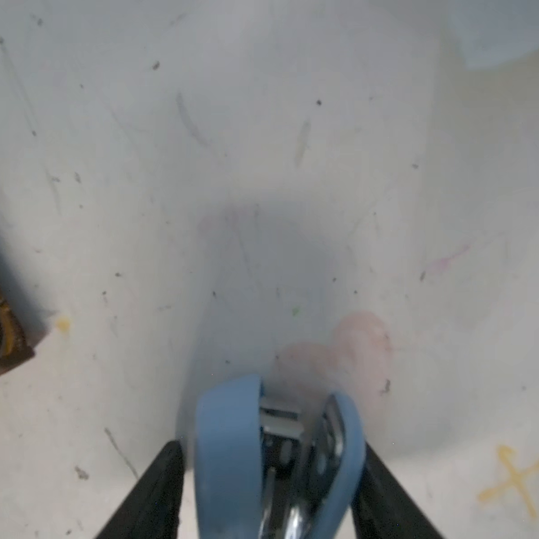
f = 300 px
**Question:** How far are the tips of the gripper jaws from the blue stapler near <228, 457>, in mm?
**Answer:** 26 mm

